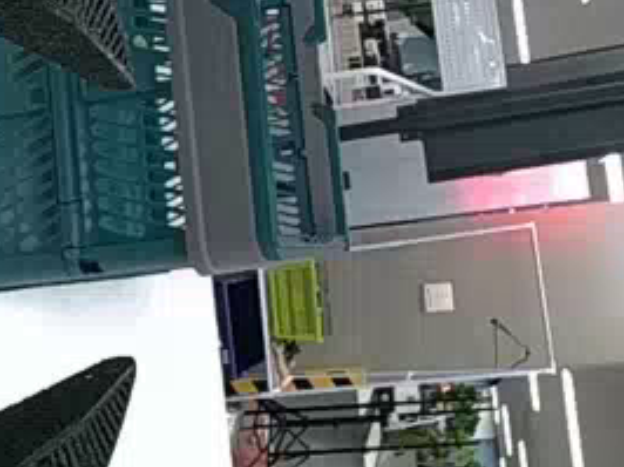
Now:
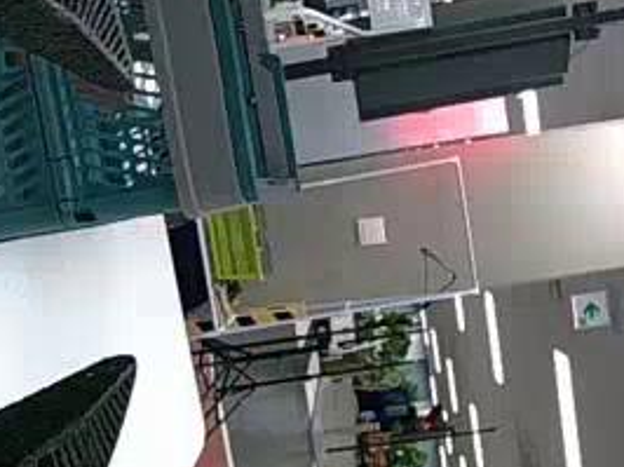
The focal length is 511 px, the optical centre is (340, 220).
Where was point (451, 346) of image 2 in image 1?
[524, 428]
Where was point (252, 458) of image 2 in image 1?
out of view
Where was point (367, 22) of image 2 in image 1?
[438, 83]
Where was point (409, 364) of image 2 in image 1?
[477, 444]
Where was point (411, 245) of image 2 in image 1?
[480, 315]
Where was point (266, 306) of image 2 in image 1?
[323, 369]
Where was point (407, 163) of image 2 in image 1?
[477, 227]
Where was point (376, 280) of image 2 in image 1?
[441, 350]
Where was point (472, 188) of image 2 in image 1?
[549, 257]
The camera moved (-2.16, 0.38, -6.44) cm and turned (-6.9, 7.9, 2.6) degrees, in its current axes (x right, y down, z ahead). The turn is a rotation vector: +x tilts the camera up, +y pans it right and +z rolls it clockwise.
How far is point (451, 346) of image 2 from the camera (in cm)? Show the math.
Same point in image 1: (524, 428)
Lens distortion: small
With the camera's turn undone = (524, 428) rotated by (6.9, -7.9, -2.6) degrees = (449, 347)
Disparity in x = 449 − 451 = -2 px, too small to triangulate
Estimated depth ≈ 597.0 cm
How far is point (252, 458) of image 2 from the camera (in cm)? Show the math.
Same point in image 1: out of view, so can't triangulate
Estimated depth ≈ 413.3 cm
